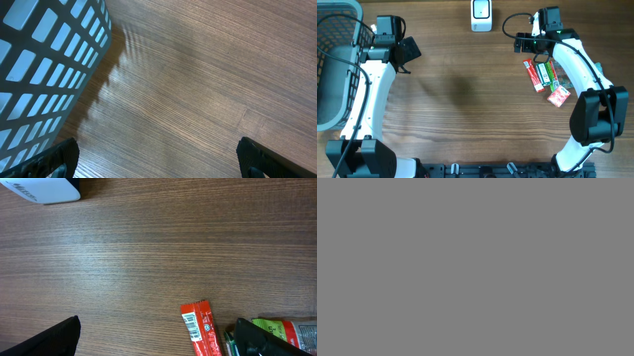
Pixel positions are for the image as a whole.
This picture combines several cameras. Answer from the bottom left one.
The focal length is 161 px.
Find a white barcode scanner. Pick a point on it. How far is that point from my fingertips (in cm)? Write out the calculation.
Where the fingertips would meet: pixel (156, 325), depth: about 9.5 cm
White barcode scanner: pixel (45, 190), depth: about 21.0 cm
Forward = object depth - fingertip depth = 21.0 - 9.5 = 11.5 cm
Right of the fingertips: about -14.8 cm
Down from the fingertips: about -13.6 cm
Distance = sqrt(forward^2 + right^2 + down^2) = sqrt(11.5^2 + (-14.8)^2 + (-13.6)^2) = 23.2 cm
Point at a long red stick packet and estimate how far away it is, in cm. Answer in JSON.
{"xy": [200, 328], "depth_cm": 18.6}
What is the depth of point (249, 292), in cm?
18.3
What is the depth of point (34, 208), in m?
0.250
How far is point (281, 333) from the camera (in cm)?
16.3
